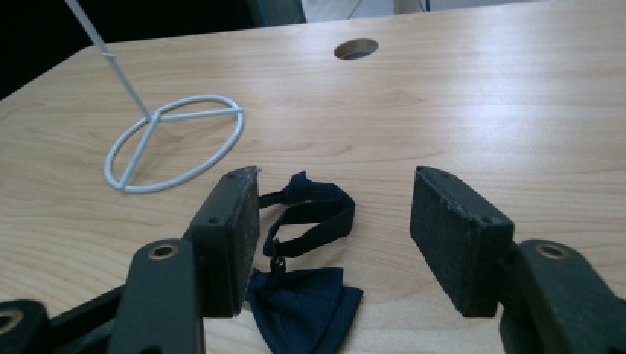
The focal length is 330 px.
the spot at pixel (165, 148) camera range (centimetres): 30.6
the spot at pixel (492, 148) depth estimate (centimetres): 22.3
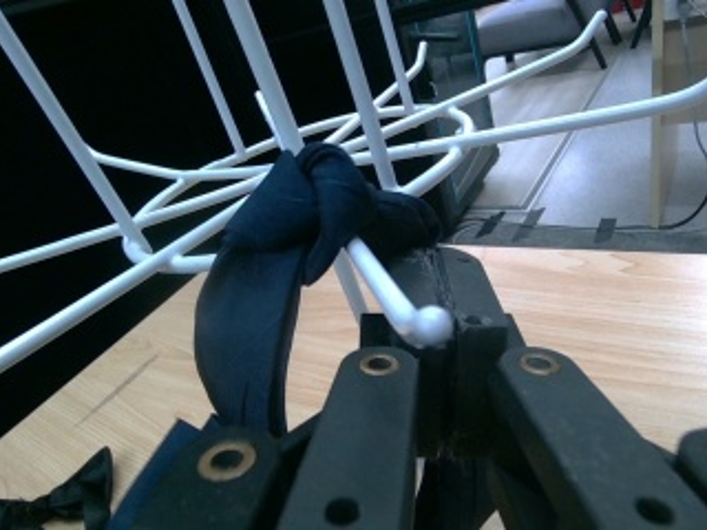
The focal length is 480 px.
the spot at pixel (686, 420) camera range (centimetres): 23.8
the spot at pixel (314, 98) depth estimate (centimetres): 135.9
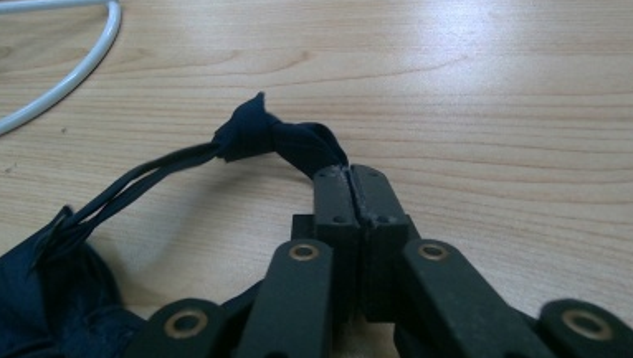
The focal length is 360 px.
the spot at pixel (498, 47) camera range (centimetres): 14.4
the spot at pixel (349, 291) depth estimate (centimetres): 7.8
